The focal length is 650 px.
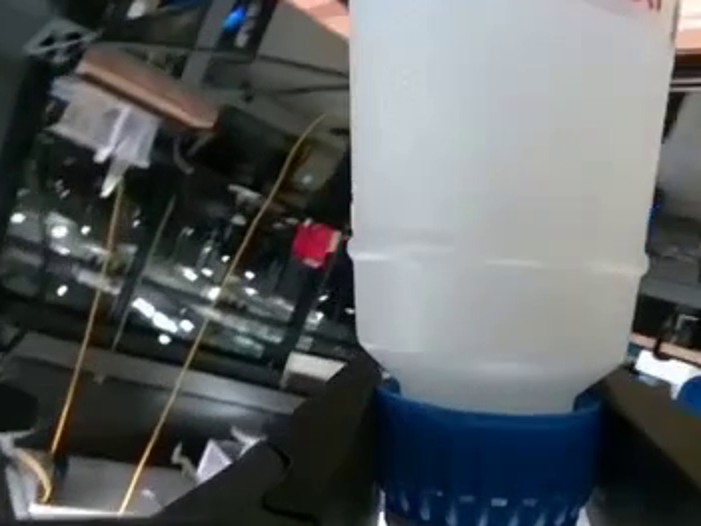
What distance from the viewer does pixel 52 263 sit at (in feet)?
13.69

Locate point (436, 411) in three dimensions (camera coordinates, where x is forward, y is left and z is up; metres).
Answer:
(0.080, -0.011, -0.018)

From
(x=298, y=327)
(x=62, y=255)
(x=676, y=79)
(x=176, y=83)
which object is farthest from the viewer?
(x=298, y=327)

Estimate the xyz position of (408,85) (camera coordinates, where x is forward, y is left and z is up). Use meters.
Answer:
(0.076, -0.007, 0.021)

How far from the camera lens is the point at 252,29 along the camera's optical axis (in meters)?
2.26

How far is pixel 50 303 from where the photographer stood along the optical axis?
4.24 metres

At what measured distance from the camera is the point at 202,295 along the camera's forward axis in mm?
4446

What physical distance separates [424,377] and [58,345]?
4627mm

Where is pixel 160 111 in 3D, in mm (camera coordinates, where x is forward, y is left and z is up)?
(1827, 507, 411)

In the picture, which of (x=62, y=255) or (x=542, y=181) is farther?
(x=62, y=255)

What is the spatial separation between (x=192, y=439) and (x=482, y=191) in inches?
191.83

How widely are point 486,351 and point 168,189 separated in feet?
14.01

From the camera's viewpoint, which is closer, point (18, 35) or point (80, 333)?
point (18, 35)

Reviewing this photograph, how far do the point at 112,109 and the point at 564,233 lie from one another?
200.0cm

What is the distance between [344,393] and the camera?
0.09m

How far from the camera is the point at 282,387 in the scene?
4.79m

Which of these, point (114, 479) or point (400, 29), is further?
point (114, 479)

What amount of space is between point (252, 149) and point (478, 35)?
14.746 ft

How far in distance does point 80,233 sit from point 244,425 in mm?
1720

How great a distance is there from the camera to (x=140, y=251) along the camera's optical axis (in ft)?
14.02

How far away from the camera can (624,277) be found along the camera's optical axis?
0.268ft

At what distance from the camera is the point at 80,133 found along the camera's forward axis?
1.90 m

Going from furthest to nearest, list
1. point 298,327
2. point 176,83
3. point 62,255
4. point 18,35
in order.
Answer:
point 298,327
point 62,255
point 176,83
point 18,35
